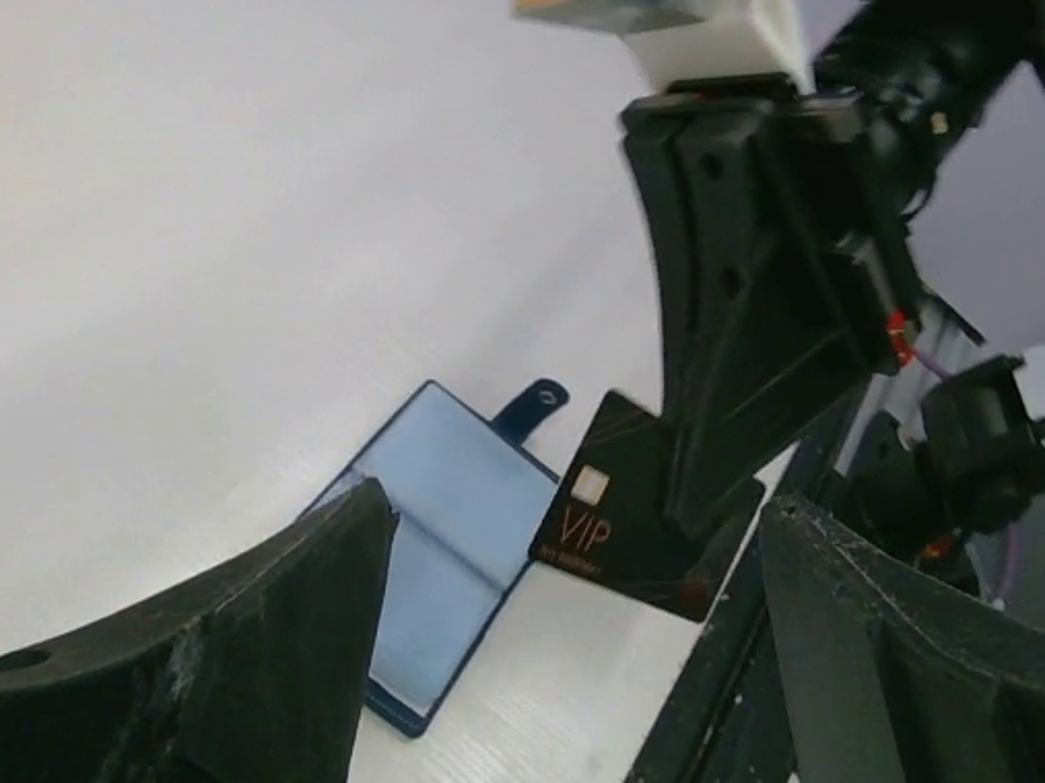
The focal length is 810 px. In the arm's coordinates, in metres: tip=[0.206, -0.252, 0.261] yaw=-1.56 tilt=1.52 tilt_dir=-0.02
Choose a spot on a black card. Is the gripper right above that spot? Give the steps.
Black card: pixel (604, 532)
Going straight down, the gripper lands at: (308, 780)
Gap right in the image ≈ 0.041 m
Gap up in the image ≈ 0.041 m
Image right, in the arm's axes = (cos(yaw), sin(yaw)) = (cos(-1.56), sin(-1.56)) = (0.011, -1.000)
Image up, in the arm's axes = (-sin(yaw), cos(yaw)) = (1.000, 0.011)
Move = gap right × image right + gap up × image up = 0.041 × (0.011, -1.000) + 0.041 × (1.000, 0.011) = (0.041, -0.041) m
New position = tip + move = (0.206, -0.252) + (0.041, -0.041) = (0.247, -0.293) m
Length of the move = √(0.041² + (-0.041)²) = 0.058 m
Lined up (within 0.02 m)? 0.058 ≥ 0.02, so no
